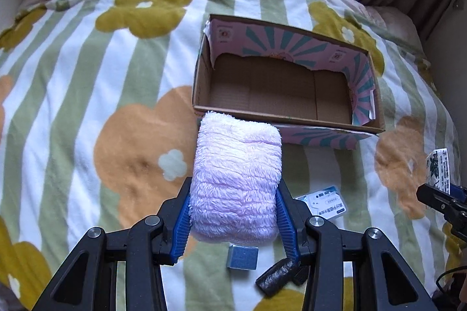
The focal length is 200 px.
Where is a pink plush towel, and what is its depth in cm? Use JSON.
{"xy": [237, 158], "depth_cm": 10.7}
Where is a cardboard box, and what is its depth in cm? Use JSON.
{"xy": [310, 84], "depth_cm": 39.5}
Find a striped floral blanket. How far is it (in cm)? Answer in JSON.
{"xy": [84, 125], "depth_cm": 29.1}
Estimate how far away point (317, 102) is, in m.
0.38
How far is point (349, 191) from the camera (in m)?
0.34
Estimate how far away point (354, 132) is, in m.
0.28
